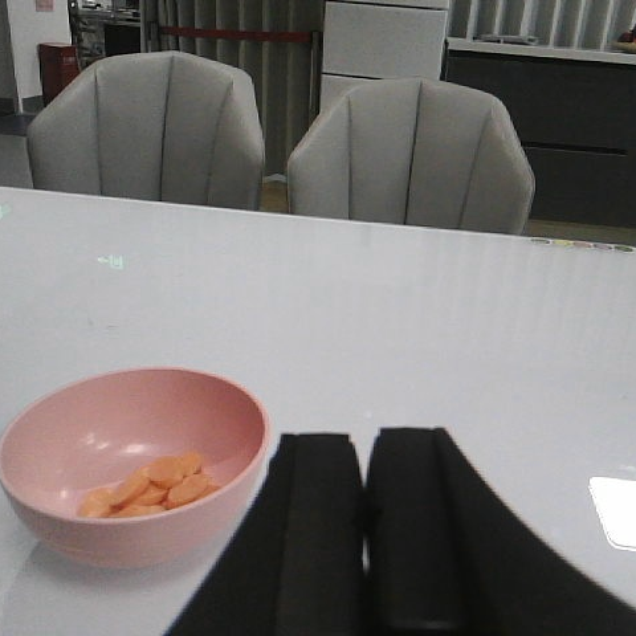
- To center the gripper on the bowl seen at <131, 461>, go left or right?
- I'm going with left.
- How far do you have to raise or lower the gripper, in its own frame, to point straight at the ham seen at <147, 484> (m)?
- Move 0.152 meters down.
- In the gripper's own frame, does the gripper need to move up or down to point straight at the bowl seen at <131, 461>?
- Shift down.
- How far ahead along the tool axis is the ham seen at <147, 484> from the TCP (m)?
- Around 0.208 meters forward.
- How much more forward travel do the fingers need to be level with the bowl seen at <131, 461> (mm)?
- 223 millimeters from the fingertips.
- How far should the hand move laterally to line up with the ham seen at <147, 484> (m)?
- 0.117 meters to the left, roughly.
